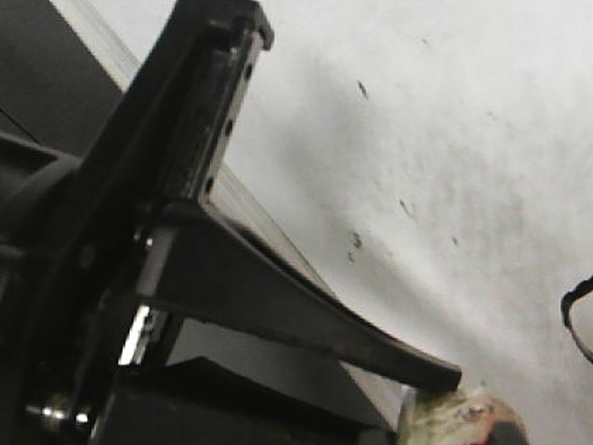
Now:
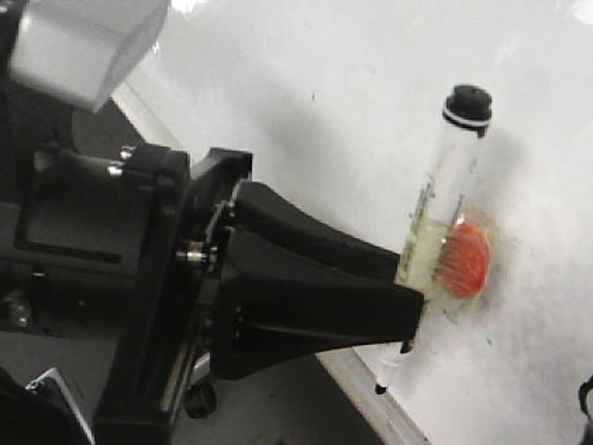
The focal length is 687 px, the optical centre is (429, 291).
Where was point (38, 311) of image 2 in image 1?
moved
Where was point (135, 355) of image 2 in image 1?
moved
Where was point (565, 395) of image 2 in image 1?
[545, 306]
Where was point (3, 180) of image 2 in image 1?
moved
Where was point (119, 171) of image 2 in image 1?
moved
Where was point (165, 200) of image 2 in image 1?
moved
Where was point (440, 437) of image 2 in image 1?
hidden
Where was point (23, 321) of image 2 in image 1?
moved
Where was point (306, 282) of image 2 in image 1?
moved
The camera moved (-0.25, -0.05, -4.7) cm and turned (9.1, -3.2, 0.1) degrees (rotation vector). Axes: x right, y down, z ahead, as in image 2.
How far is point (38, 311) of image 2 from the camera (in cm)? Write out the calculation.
Same point in image 1: it moved, so can't triangulate
Estimated depth ≈ 22.0 cm
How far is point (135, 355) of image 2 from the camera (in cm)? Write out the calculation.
Same point in image 1: it moved, so can't triangulate
Estimated depth ≈ 19.7 cm
